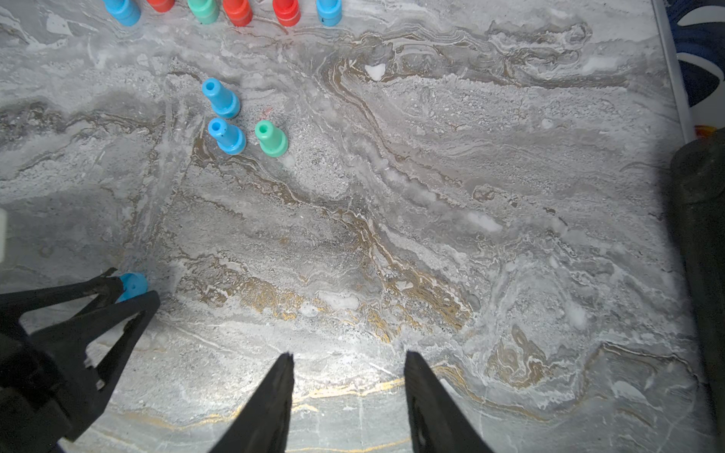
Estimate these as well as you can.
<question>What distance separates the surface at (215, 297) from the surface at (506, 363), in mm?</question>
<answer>276</answer>
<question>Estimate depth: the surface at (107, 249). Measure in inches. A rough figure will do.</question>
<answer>10</answer>
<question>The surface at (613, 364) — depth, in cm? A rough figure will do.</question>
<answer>24</answer>
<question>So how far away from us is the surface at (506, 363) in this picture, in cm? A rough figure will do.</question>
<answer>24</answer>
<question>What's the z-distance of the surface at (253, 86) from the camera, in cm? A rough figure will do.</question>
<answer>26</answer>
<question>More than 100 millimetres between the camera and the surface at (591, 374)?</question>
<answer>yes</answer>
